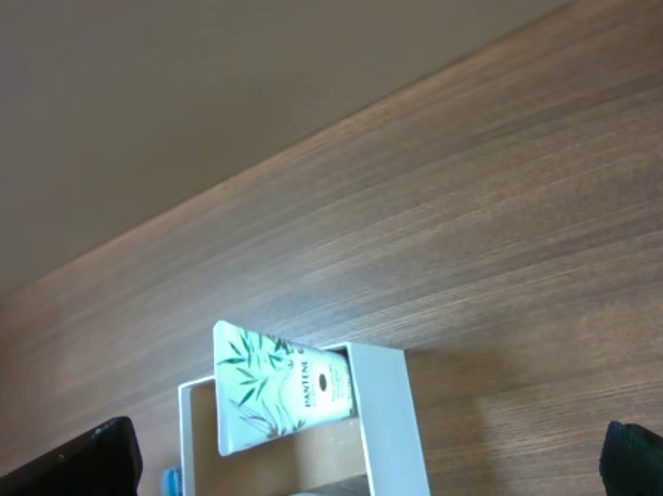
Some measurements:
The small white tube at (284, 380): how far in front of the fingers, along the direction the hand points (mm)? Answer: Roughly 180 mm
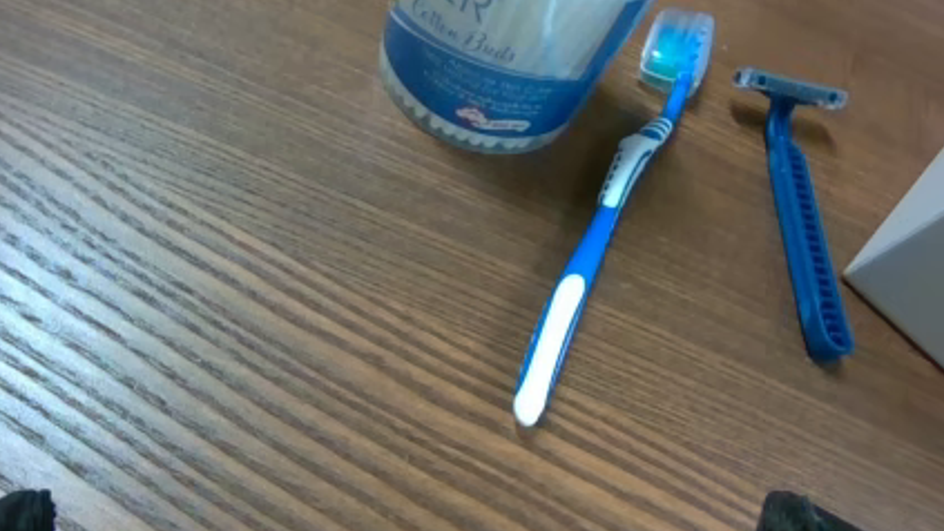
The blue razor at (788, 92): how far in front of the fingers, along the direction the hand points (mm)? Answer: Roughly 204 mm
